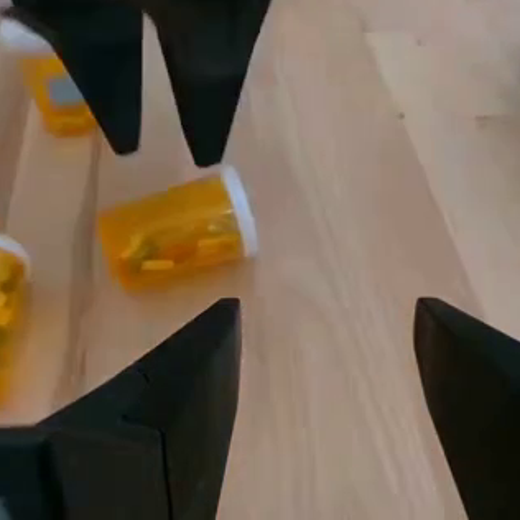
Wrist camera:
**For a two-finger grasp, how wide is the small pill bottle at pixel (176, 232), in millimeters?**
42

**How long is the small pill bottle at pixel (176, 232) at its longest point, in millimeters?**
69

**What's the range from the camera to the small pill bottle at pixel (176, 232), in millimeters?**
246

